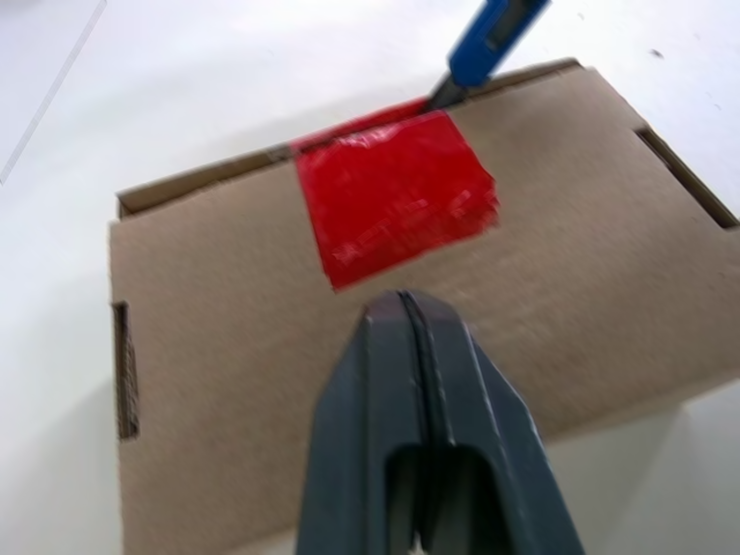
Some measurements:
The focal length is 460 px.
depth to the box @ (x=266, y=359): 10.1 centimeters.
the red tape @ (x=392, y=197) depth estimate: 11.8 centimeters.
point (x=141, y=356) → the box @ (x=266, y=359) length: 2.9 centimeters.
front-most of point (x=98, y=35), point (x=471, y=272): Point (x=471, y=272).
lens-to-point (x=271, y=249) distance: 11.5 centimeters.
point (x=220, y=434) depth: 9.3 centimeters.
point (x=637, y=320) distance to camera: 9.7 centimeters.
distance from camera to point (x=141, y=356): 10.3 centimeters.
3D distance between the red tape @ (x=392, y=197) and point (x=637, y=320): 6.3 centimeters.
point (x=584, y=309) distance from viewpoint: 10.0 centimeters.
